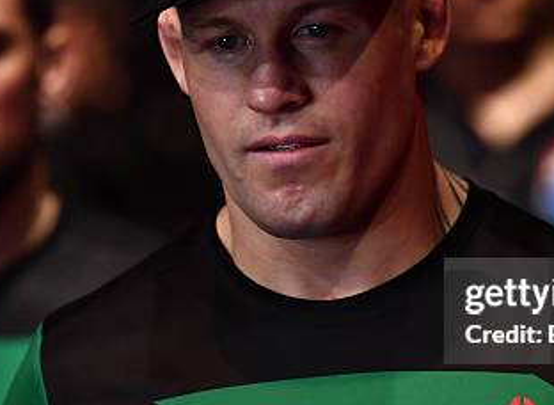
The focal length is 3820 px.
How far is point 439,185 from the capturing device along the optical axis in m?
5.72

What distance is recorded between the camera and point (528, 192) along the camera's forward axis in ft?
32.7

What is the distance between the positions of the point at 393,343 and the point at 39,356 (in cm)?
58

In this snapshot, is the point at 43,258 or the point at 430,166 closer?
the point at 430,166

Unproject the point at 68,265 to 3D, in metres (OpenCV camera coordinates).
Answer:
(-0.42, 0.13, 7.63)

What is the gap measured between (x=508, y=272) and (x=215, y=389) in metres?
0.48

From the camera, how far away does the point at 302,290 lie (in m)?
5.60

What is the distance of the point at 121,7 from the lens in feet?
35.2

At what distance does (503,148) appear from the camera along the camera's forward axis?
1041 cm

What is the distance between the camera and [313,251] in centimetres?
555

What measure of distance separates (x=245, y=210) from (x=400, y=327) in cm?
33

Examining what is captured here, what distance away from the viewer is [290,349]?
18.3ft

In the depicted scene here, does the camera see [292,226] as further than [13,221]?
No

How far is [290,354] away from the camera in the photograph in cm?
556

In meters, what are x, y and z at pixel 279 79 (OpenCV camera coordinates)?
(0.00, -0.17, 5.27)

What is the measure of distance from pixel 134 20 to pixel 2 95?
259 centimetres

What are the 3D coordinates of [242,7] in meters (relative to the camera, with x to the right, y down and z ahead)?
(-0.05, -0.27, 5.29)

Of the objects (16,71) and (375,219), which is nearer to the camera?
(375,219)

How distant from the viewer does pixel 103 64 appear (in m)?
10.4

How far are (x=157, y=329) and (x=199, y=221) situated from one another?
0.31 meters

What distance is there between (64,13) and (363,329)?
10.9ft
